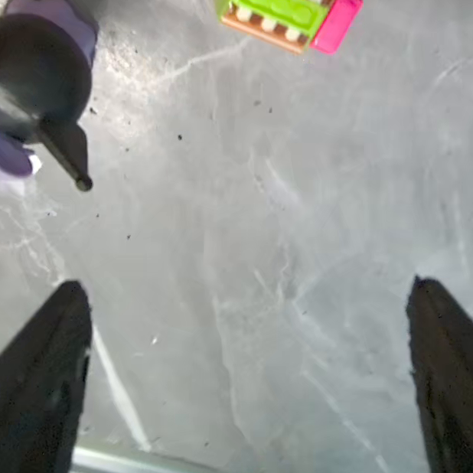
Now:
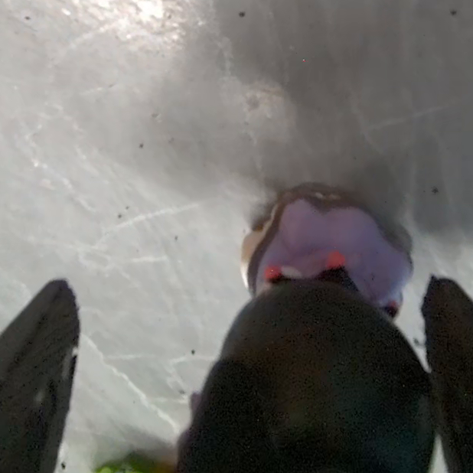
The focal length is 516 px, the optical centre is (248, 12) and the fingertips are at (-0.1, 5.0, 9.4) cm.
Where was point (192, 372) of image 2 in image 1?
out of view
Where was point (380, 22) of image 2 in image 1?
out of view
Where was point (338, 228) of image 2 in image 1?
[38, 12]
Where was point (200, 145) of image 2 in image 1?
out of view
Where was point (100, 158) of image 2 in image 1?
out of view
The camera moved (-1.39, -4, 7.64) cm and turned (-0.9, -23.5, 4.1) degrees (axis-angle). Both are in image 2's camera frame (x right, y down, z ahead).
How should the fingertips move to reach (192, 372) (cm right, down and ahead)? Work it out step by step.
In image 1: out of view, so can't triangulate
Depth ≈ 13.9 cm
Right of the camera ≈ -1.5 cm
Down from the camera ≈ 9.1 cm
From the fingertips = (right, down, depth) − fingertips = (-1.5, 9.1, 13.9) − (-0.1, 5.0, 9.4) = (-1.4, 4.1, 4.5) cm
Between the fingers? no
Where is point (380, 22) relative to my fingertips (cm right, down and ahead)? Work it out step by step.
In image 1: out of view, so can't triangulate
Depth ≈ 9.2 cm
Right of the camera = (x − centre x) × depth / focal length = (380 − 248) × 9.2 / 516 = 2.4 cm
Down from the camera = (y − centre y) × depth / focal length = (22 − 12) × 9.2 / 516 = 0.2 cm
From the fingertips = (right, down, depth) − fingertips = (2.4, 0.2, 9.2) − (-0.1, 5.0, 9.4) = (2.5, -4.8, -0.2) cm
Between the fingers? no
